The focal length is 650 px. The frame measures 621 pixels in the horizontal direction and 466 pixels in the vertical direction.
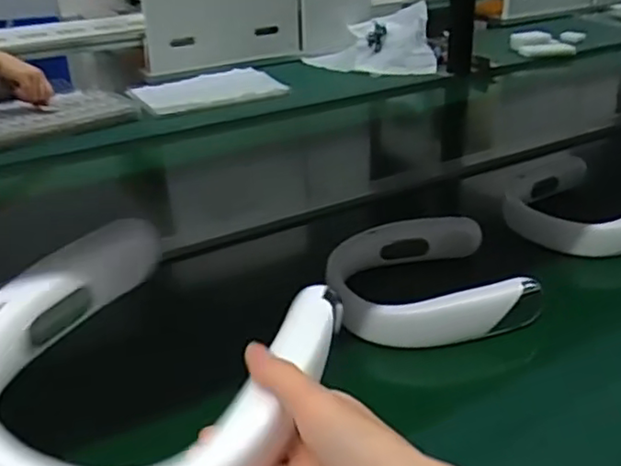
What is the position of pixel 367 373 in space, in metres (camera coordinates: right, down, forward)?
(0.057, 0.140, 0.648)

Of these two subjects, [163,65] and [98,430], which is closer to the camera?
[163,65]

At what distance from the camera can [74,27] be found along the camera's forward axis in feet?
5.402

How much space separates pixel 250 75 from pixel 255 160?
0.319 metres

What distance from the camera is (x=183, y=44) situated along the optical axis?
1.612m

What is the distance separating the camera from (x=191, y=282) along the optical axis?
2412mm

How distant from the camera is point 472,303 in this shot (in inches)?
25.00

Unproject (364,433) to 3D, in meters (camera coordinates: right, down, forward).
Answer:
(0.024, 0.089, 0.290)

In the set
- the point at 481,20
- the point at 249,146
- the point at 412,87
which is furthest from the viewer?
the point at 481,20

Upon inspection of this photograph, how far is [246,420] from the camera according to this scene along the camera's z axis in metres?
0.334

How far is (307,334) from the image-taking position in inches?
15.24

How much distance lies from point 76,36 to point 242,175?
1.822ft

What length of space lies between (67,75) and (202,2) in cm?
107.5

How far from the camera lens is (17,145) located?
1198 millimetres

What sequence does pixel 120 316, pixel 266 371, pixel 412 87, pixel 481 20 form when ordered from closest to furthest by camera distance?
pixel 266 371, pixel 412 87, pixel 481 20, pixel 120 316

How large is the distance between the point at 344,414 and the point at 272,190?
1562 mm

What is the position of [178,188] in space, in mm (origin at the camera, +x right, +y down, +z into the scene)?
(-356, -119, 1750)

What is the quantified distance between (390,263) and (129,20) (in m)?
1.188

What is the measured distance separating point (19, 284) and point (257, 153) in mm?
1430

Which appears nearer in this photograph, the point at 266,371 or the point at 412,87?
the point at 266,371

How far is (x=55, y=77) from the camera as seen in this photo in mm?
2438

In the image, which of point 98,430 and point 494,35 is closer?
point 494,35

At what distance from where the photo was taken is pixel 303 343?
38.3 centimetres
